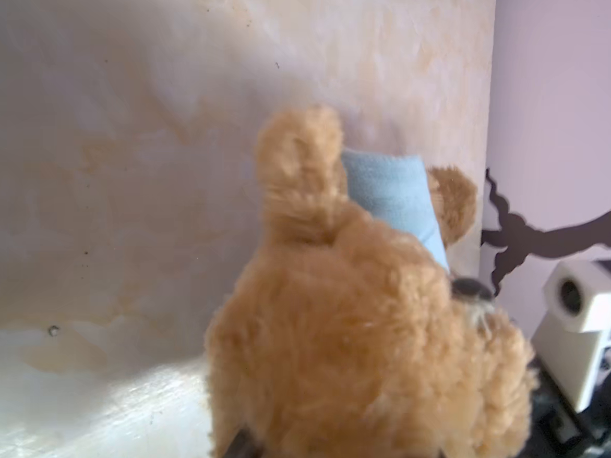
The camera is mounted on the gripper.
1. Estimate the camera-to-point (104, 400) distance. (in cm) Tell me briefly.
14.8 cm or so.
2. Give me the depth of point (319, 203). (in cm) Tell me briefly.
10.5 cm from the camera.
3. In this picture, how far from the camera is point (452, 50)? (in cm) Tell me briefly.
Close to 45.5 cm.
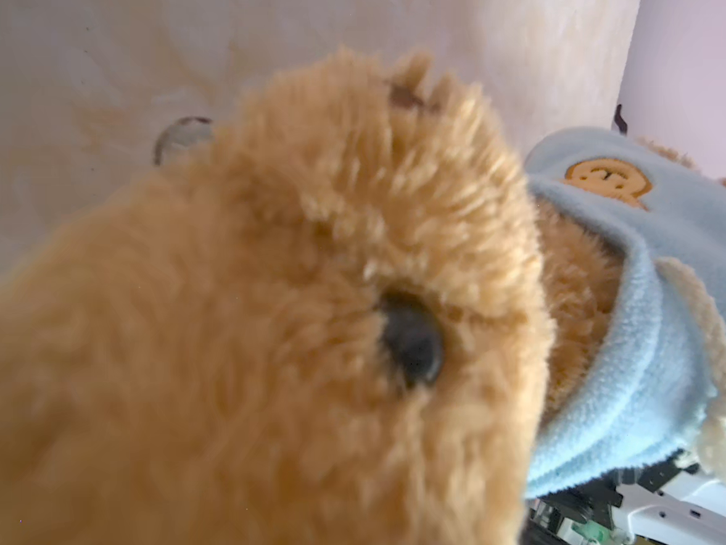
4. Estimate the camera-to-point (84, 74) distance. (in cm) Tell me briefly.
12.7 cm or so.
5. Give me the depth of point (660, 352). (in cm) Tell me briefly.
9.7 cm from the camera.
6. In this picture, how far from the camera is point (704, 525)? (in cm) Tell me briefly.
Close to 34.1 cm.
